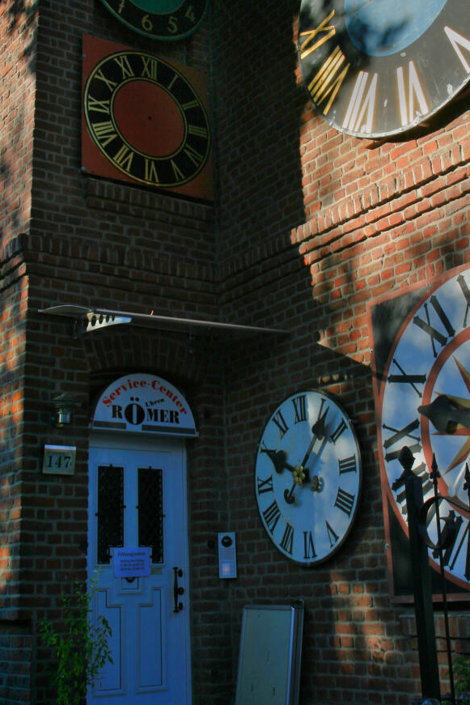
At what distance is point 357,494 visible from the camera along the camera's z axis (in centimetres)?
616

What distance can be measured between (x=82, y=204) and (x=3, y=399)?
164cm

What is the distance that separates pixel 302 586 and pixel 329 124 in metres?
3.32

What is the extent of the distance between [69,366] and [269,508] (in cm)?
183

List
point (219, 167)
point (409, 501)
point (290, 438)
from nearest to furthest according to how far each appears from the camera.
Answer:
1. point (409, 501)
2. point (290, 438)
3. point (219, 167)

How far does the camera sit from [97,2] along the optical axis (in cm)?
786

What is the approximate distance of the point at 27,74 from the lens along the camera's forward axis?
753cm

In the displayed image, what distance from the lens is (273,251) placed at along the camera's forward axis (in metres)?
7.30

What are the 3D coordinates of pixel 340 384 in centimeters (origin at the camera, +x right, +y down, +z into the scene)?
(73, 22, 650)

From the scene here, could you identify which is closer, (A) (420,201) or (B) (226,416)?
(A) (420,201)

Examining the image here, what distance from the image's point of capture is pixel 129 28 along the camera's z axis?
7.97 meters

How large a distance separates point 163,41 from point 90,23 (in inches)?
29.3

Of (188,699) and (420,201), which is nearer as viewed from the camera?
(420,201)

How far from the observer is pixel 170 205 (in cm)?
792

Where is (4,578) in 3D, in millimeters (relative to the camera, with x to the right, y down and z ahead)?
(-1596, 1551, 6655)

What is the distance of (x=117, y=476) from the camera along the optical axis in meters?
7.31

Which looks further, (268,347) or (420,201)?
(268,347)

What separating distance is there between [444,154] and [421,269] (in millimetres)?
749

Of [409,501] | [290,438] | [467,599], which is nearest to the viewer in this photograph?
[409,501]

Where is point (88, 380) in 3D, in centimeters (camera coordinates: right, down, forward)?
(-110, 21, 708)

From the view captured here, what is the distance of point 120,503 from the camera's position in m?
7.28

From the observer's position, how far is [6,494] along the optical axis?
6.81 metres

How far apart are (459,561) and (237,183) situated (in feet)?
12.9
